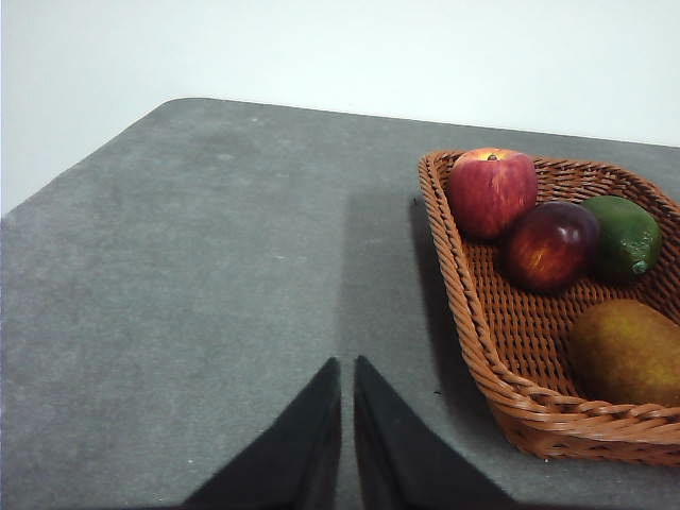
Sliding the dark purple-red fruit at (550, 245) over to the yellow-brown fruit would move it in the image in this vertical direction: down.
To place the brown wicker basket at (483, 351) at the yellow-brown fruit, the robot would have to move it horizontally to the right in the image.
To reach the red apple, the green fruit at (623, 237) would have to move horizontally in the image, toward the left.
In image terms, the vertical direction the red apple must move to reach the brown wicker basket at (483, 351) is down.
toward the red apple, the camera-relative depth direction for the yellow-brown fruit: farther
For the yellow-brown fruit versus the green fruit at (623, 237) in the camera frame, the vertical direction is down.
With the camera unmoved, the horizontal direction the dark purple-red fruit at (550, 245) must move in to be centred is left.
